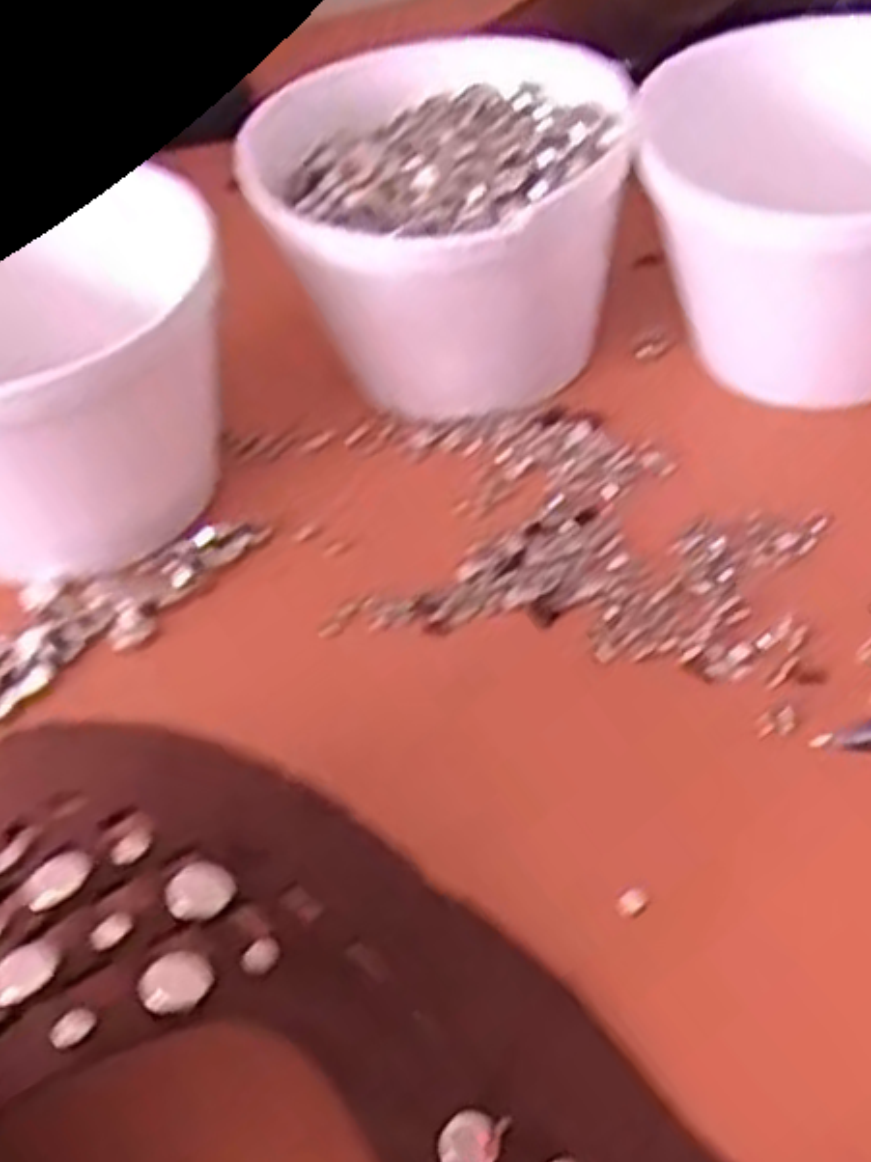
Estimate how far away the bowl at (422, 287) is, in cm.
44.4
